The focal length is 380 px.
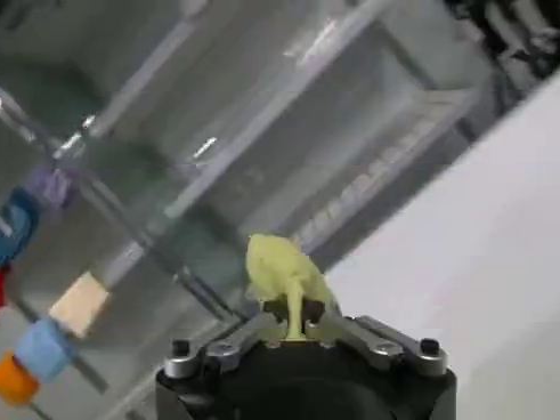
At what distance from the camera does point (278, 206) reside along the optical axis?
1.50m

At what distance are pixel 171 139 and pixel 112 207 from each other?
19.67 inches

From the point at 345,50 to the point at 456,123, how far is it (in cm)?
48.2

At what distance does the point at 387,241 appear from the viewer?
1.995 ft

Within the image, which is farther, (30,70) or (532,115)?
(30,70)

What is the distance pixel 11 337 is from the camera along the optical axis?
165.8 cm

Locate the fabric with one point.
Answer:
[287, 280]

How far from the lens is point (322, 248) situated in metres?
1.51

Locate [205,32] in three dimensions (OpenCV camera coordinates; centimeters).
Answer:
(-24.3, -57.9, 122.6)

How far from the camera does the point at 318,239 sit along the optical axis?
3.699ft

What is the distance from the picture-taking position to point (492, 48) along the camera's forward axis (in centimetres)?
124.5

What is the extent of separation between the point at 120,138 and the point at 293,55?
0.70m

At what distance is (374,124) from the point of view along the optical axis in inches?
55.82

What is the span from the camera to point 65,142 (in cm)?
103.4

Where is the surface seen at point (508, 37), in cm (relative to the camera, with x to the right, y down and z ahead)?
(69.3, -52.6, 116.2)

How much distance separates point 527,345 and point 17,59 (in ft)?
4.56

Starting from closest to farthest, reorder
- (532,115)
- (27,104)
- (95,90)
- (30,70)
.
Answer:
(532,115) < (27,104) < (30,70) < (95,90)

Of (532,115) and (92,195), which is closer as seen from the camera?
(532,115)
